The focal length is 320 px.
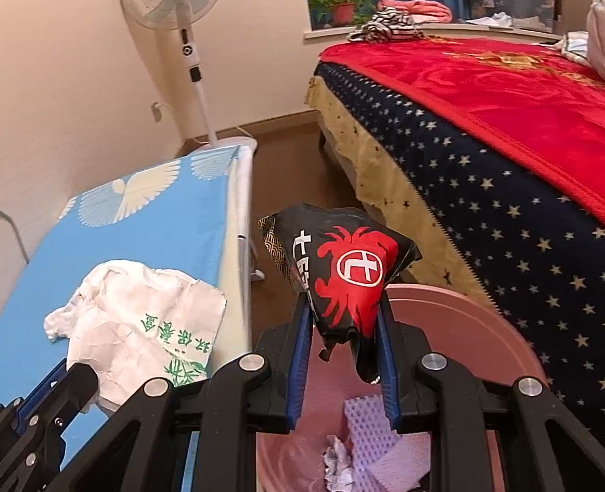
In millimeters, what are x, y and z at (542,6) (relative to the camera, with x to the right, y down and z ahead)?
(1561, -1606, 1213)

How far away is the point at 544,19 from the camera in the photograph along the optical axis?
4.199 feet

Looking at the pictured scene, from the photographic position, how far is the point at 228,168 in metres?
0.527

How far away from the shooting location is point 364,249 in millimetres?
116

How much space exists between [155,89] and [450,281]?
1463 millimetres

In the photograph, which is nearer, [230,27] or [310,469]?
[310,469]

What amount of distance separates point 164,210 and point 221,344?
1.024 ft

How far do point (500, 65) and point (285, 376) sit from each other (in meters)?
0.650

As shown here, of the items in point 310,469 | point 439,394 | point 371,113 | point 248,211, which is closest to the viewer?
point 439,394

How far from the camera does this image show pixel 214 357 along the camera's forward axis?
259 mm

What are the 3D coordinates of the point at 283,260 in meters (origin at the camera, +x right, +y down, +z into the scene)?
(-0.008, 0.006, 0.134)

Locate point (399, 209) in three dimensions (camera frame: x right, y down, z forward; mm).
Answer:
(144, -54, 458)

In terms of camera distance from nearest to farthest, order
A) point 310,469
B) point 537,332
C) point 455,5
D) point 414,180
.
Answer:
point 537,332
point 310,469
point 414,180
point 455,5

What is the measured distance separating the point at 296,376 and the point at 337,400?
0.356 metres

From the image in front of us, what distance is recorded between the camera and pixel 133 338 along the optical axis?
0.162 meters

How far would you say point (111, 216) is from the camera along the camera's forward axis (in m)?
0.531

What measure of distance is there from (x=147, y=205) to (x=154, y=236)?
0.379ft

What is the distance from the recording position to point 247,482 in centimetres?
4.9

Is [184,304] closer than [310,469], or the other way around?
[184,304]

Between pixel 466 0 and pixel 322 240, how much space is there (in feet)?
8.763

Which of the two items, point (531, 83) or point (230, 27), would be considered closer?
point (531, 83)

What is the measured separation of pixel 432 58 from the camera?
0.500 metres

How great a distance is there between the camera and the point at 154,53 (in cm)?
122.6
